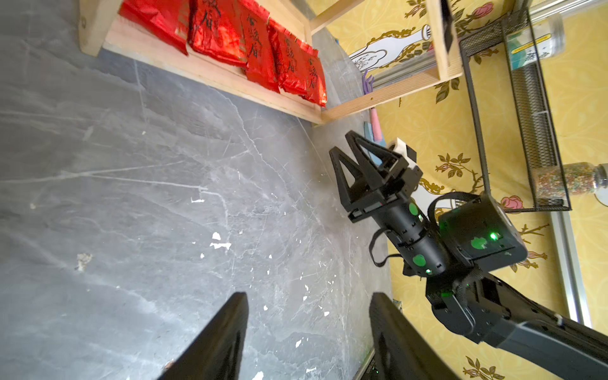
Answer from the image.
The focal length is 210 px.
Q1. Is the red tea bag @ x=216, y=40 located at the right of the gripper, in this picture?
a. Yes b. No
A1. b

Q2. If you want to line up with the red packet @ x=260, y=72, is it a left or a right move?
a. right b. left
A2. b

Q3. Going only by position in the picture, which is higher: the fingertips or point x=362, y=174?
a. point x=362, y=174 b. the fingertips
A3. a

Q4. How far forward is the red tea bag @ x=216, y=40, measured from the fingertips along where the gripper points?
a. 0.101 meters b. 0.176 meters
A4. b

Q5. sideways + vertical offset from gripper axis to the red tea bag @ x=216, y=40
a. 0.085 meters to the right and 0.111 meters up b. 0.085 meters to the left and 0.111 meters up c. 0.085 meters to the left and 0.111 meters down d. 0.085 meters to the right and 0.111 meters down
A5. b

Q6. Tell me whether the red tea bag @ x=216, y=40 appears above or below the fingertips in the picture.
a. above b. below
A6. a

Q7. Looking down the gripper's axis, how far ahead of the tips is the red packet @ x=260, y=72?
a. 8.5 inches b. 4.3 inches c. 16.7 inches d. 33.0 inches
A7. a

